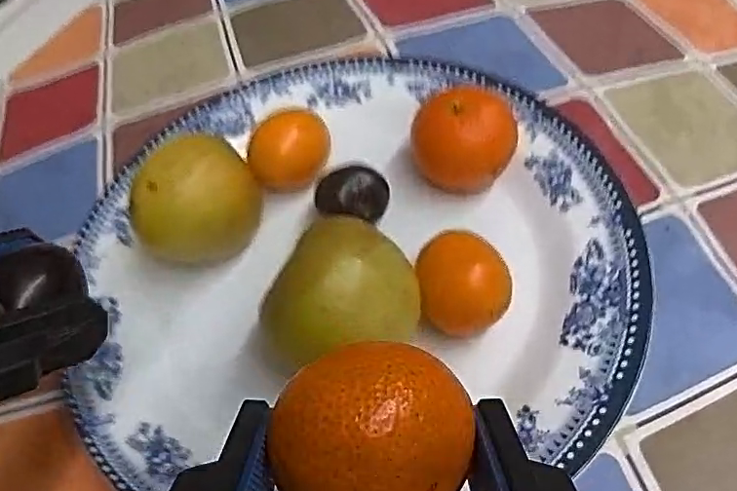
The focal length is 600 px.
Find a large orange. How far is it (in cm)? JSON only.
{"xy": [370, 438], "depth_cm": 9.5}
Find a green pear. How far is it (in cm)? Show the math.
Position in the image: (343, 284)
Edges: (261, 304), (412, 266)
Apparent size = √((412 - 261)² + (304 - 266)²) = 156 px
Physical size ≈ 4.6 cm
Distance from the camera = focal length × physical size / apparent size = 600 × 4.6 / 156 = 17.7 cm
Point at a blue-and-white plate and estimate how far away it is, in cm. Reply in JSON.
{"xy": [159, 395], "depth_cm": 19.4}
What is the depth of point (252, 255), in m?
0.227
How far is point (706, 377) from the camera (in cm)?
18.1
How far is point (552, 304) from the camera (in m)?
0.198
